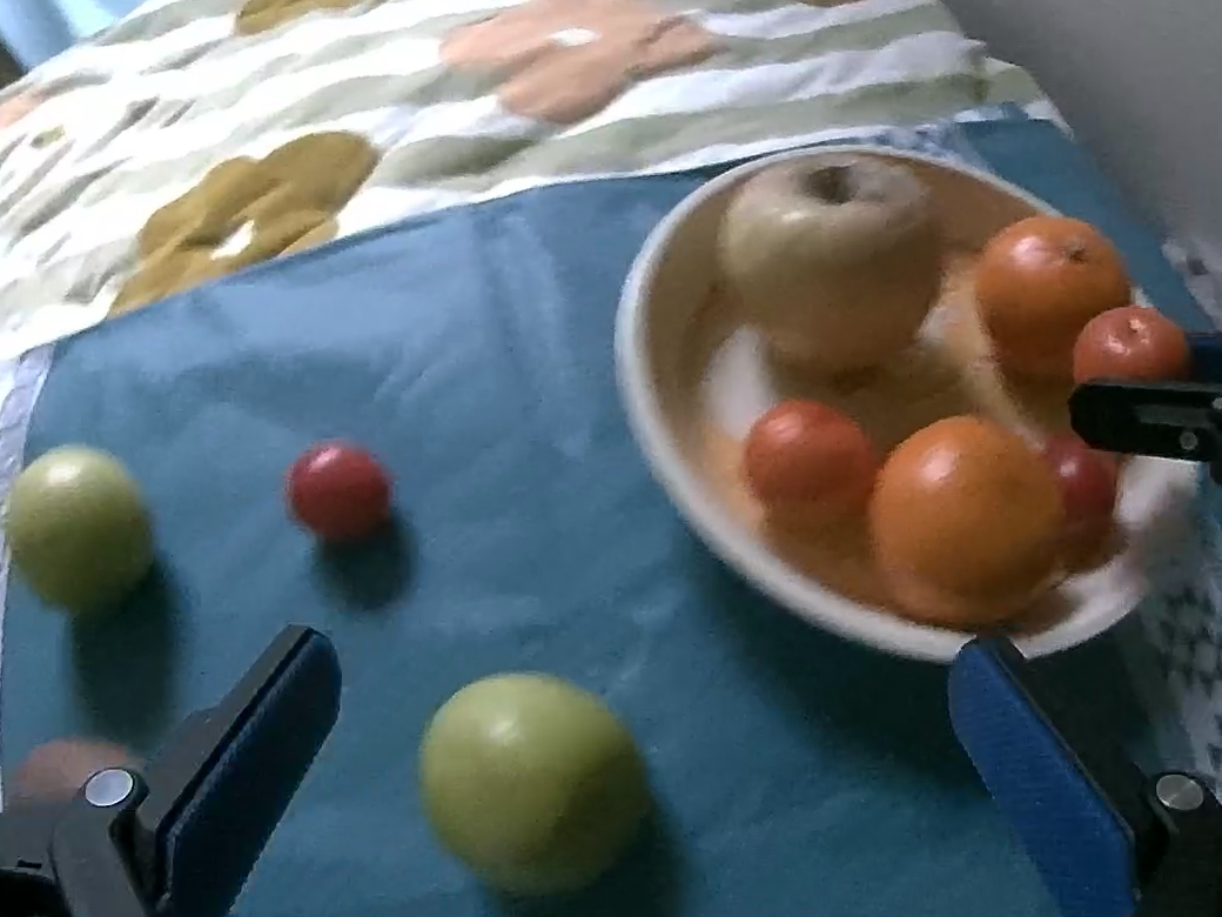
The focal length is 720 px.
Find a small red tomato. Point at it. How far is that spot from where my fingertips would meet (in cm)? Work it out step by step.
Where the fingertips would meet: pixel (645, 617), depth: about 13.1 cm
Small red tomato: pixel (812, 464), depth: about 18.8 cm
Ahead = object depth - fingertip depth = 18.8 - 13.1 = 5.7 cm
Right of the fingertips: about 4.4 cm
Down from the fingertips: about -2.5 cm
Distance = sqrt(ahead^2 + right^2 + down^2) = sqrt(5.7^2 + 4.4^2 + (-2.5)^2) = 7.6 cm
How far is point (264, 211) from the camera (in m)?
0.570
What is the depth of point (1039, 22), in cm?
78.0
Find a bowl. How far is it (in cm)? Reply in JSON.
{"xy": [695, 368], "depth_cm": 23.8}
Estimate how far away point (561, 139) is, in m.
0.625
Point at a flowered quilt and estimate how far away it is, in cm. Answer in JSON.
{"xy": [296, 104], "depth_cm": 64.6}
